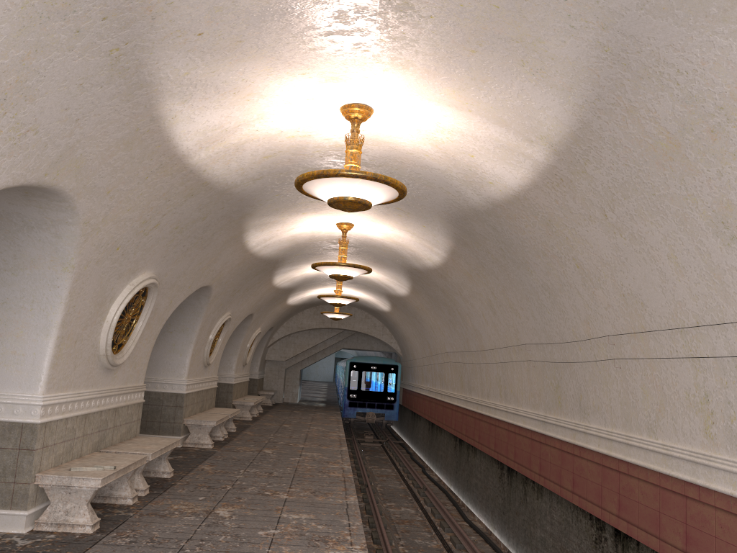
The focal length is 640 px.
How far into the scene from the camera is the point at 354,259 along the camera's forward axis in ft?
45.9

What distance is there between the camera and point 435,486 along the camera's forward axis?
50.2 feet

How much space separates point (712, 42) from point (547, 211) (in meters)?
3.00

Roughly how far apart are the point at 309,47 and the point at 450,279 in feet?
23.1

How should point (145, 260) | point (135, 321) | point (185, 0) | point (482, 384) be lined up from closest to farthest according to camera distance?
point (185, 0) → point (145, 260) → point (135, 321) → point (482, 384)

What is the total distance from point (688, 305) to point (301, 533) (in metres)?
4.21

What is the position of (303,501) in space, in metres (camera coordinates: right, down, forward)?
(-0.81, 2.78, 7.89)

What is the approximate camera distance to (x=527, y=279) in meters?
7.91

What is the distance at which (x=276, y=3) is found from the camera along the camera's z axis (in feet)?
13.3

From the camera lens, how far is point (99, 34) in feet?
12.1

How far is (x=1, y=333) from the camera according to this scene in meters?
5.97

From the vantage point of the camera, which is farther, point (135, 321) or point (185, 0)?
point (135, 321)

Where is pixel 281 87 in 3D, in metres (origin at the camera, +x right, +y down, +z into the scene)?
(-0.71, -1.55, 5.25)

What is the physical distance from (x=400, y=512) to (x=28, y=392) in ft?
28.4

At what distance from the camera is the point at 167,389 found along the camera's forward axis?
1184 centimetres

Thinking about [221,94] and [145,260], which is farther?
[145,260]

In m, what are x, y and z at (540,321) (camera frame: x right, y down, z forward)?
(2.21, 0.58, 8.22)

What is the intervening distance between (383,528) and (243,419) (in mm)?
8565

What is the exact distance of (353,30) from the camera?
4.44m

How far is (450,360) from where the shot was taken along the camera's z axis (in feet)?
49.3

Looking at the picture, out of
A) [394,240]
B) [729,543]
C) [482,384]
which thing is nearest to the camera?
[729,543]

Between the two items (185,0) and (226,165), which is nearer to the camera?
(185,0)

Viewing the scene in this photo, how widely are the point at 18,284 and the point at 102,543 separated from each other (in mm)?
2450
